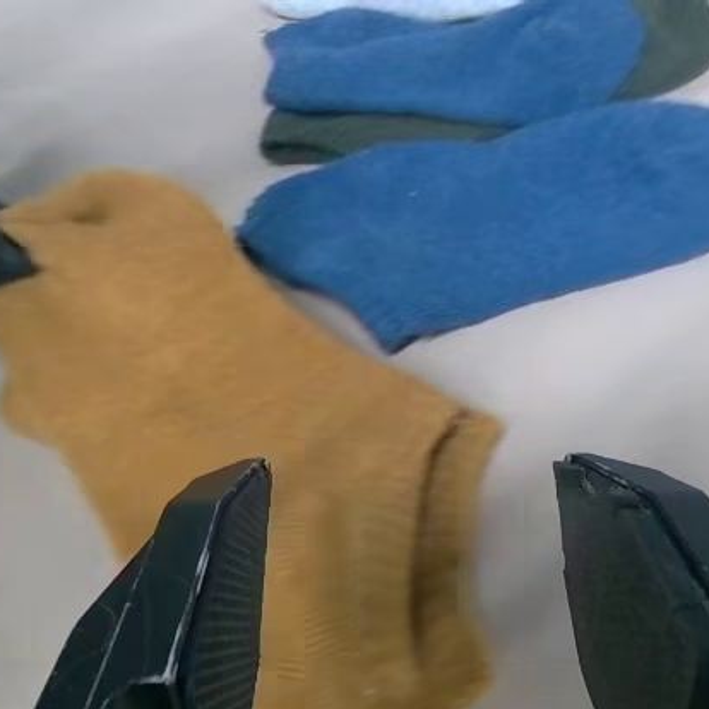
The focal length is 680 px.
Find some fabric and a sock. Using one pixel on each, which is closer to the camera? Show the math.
Fabric: pixel (338, 60), depth ≈ 28.8 cm
Sock: pixel (430, 238), depth ≈ 21.5 cm
Depths: 21.5 < 28.8
Closer: sock
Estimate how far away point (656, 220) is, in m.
0.20
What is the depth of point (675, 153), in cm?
21.5
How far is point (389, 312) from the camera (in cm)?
20.2
